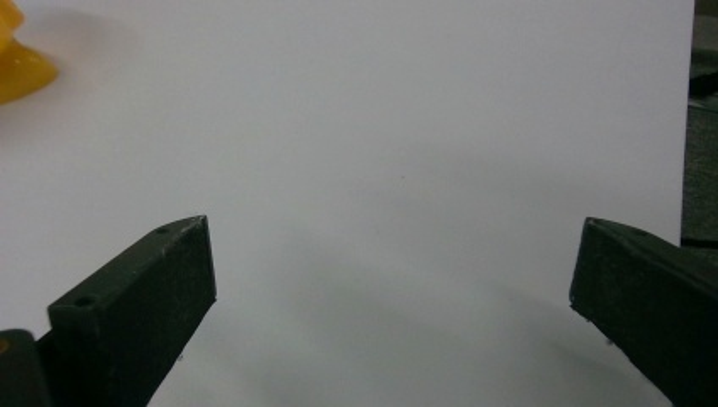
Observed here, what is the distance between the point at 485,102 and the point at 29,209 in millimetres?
210

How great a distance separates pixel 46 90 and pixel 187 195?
0.458 feet

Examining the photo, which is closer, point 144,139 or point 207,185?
point 207,185

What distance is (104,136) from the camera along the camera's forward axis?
0.605ft

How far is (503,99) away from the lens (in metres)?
0.172

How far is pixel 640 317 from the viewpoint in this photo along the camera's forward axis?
72 millimetres

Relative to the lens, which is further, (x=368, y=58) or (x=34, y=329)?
(x=368, y=58)

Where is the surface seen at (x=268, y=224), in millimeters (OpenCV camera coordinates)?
(-35, 8, 143)

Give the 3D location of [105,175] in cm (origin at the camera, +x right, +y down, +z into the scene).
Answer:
(-11.6, -1.3, 16.8)

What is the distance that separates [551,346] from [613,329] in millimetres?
33

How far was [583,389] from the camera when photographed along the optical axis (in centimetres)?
10.0

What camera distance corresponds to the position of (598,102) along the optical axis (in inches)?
6.48

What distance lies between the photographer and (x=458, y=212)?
138 millimetres

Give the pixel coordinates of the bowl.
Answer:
(17, 58)

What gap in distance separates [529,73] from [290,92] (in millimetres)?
120

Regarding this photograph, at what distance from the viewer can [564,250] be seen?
125 mm

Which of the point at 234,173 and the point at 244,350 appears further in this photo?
the point at 234,173

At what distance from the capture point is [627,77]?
0.567ft
